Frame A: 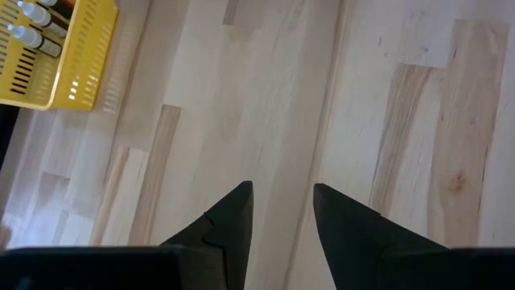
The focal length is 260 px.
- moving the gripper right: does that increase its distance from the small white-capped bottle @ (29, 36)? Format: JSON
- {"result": true}
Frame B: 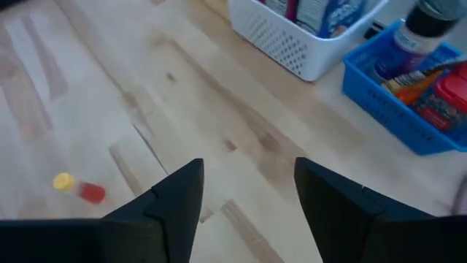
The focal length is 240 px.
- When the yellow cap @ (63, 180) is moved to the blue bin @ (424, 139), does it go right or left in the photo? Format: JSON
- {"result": "right"}
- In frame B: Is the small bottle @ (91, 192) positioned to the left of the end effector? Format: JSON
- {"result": true}
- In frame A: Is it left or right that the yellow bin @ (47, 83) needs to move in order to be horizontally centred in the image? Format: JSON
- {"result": "right"}
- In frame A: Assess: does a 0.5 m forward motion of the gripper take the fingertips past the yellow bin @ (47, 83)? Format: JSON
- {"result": true}
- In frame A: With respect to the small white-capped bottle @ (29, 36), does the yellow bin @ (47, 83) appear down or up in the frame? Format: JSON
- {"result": "down"}
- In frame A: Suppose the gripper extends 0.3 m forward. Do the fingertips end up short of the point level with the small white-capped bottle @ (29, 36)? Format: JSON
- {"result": false}
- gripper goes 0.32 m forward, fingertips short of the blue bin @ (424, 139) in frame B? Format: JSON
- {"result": false}
